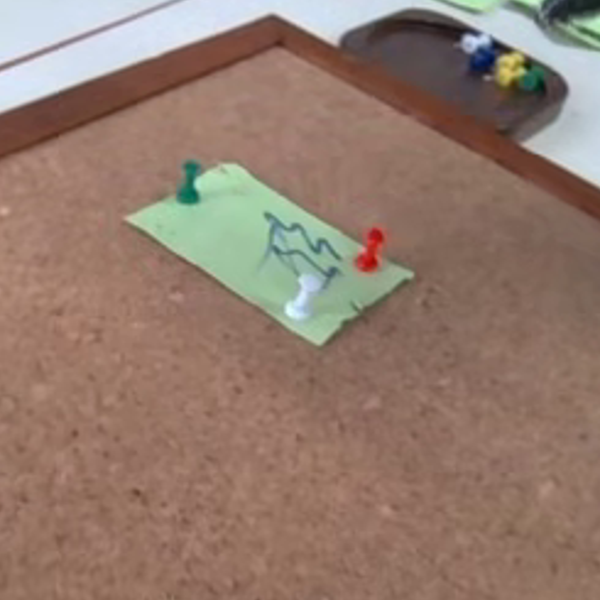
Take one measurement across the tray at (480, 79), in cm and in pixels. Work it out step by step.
Actual size ≈ 9.2 cm
Edge pixels: (369, 24), (555, 117)
Apparent size = √((555 - 369)² + (117 - 24)²) = 208 px
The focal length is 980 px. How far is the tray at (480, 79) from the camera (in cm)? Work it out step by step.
Distance from the camera = focal length × actual size / apparent size = 980 × 9.2 / 208 = 43.3 cm
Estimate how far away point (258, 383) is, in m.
0.254
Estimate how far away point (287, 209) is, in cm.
31.3
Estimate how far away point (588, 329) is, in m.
0.301
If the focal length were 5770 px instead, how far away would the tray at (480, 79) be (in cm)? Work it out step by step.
Distance from the camera = focal length × actual size / apparent size = 5770 × 9.2 / 208 = 255.2 cm
